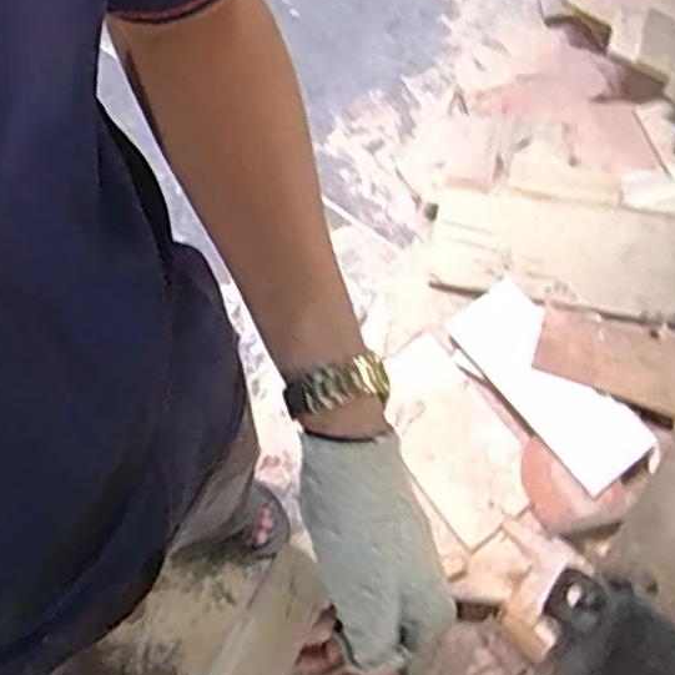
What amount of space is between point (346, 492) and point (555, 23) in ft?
4.80

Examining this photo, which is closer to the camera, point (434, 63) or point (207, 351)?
point (207, 351)

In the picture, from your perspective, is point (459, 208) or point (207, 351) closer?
point (207, 351)

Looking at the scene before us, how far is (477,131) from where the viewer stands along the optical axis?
147.0cm

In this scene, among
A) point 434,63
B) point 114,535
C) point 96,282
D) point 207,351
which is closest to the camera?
point 96,282

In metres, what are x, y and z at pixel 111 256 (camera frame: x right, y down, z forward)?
(-0.101, -0.037, 0.369)

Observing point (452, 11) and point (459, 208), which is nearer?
point (459, 208)

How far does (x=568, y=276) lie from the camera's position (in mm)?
1401

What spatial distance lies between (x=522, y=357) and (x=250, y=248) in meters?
1.01

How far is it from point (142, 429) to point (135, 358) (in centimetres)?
4.0

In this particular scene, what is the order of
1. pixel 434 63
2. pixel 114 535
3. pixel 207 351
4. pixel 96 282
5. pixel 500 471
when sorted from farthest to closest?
pixel 434 63, pixel 500 471, pixel 207 351, pixel 114 535, pixel 96 282

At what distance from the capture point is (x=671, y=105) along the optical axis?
146.0cm

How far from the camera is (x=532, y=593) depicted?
1.11m

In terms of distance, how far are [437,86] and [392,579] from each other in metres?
1.32

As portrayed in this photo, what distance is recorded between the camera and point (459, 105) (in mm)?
1531

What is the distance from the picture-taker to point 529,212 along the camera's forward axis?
1417mm

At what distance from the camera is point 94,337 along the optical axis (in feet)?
1.18

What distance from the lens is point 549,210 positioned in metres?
1.41

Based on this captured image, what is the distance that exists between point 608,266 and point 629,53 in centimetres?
41.4

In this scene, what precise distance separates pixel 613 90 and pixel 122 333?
1.36 metres

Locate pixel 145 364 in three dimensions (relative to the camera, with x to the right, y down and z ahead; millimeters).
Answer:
(-93, 13, 405)

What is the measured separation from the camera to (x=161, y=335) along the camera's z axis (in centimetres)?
41.8

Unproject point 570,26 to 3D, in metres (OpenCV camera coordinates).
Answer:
(0.446, -0.599, 1.613)
